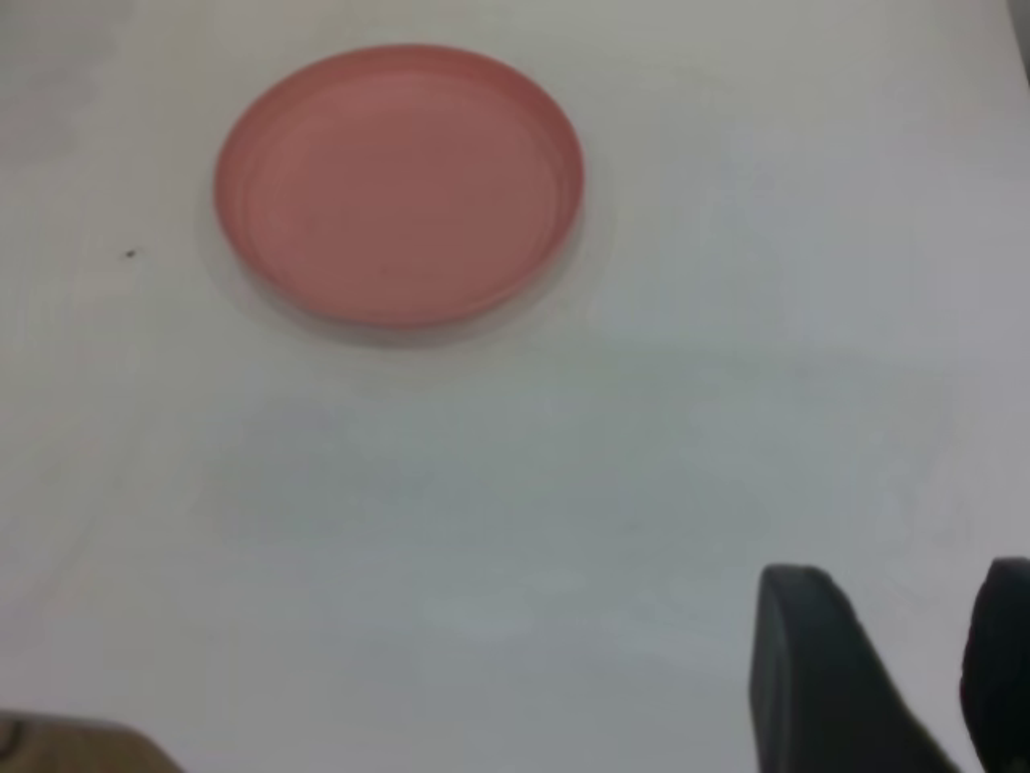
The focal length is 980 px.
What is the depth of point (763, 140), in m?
0.581
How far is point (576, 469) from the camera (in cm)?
46.8
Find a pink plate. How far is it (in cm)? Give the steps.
Position in the image: (401, 182)
Edge pixels: (214, 186), (583, 186)
Apparent size = 583 - 214 = 369 px
Physical size ~ 20.4 cm
Distance from the camera = focal length * physical size / apparent size = 980 * 20.4 / 369 = 54.2 cm
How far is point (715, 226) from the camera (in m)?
0.547
